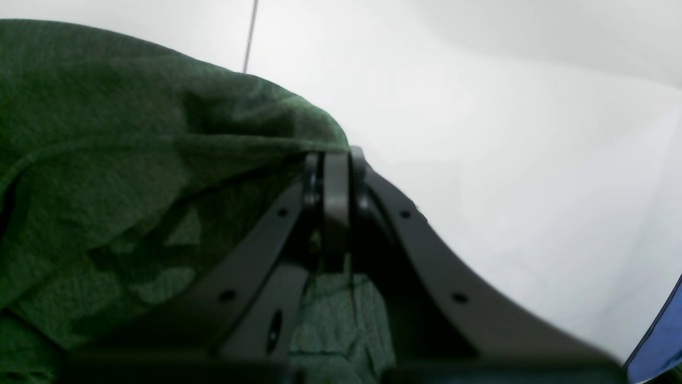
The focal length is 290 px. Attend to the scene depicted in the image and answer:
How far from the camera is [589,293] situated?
0.284 meters

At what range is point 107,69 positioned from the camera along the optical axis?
0.104 m

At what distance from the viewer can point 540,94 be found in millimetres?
190

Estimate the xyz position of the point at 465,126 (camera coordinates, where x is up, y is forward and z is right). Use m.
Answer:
(0.041, 0.182, 0.077)

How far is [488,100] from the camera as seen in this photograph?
7.10 inches

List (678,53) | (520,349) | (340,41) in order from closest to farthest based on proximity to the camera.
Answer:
1. (520,349)
2. (340,41)
3. (678,53)

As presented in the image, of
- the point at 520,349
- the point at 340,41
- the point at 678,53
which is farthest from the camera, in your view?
the point at 678,53

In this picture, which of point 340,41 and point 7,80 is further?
point 340,41

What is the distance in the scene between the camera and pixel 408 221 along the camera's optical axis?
0.079 m

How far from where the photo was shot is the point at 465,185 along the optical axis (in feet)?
0.647

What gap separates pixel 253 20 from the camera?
0.432 ft

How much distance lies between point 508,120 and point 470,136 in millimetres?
30

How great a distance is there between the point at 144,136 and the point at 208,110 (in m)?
0.026

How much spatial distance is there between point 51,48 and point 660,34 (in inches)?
13.74

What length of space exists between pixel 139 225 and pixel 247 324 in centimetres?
9.2

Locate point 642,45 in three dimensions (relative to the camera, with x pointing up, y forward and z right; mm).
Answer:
(103, 200, 211)

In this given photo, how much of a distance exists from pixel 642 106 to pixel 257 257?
303mm

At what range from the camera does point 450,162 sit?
188 mm

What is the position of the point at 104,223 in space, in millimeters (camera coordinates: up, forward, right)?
(-12, 113, -93)

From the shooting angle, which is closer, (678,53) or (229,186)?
(229,186)

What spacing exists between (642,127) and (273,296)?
1.011 feet

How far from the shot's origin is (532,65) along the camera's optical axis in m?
0.181

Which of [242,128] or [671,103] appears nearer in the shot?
[242,128]
